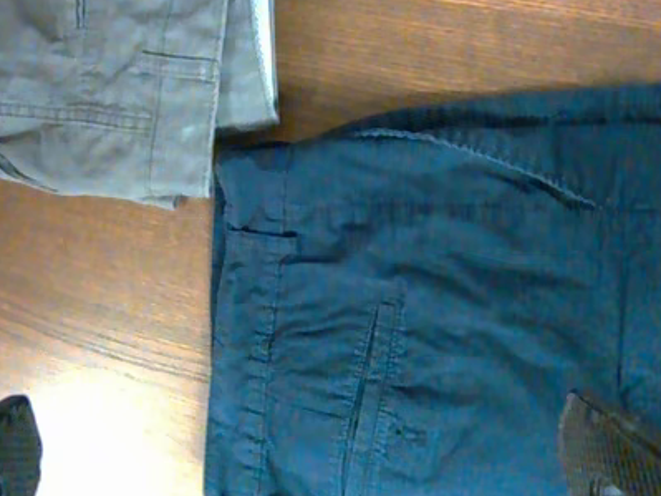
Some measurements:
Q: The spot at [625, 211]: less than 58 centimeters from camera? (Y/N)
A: Y
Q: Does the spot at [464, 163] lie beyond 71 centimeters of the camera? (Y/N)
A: N
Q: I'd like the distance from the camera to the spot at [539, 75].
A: ~31.6 centimeters
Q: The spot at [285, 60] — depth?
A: ~33.5 centimeters
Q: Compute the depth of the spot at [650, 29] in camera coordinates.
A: ~30.6 centimeters
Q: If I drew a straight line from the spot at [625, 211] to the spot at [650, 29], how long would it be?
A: ~10.3 centimeters
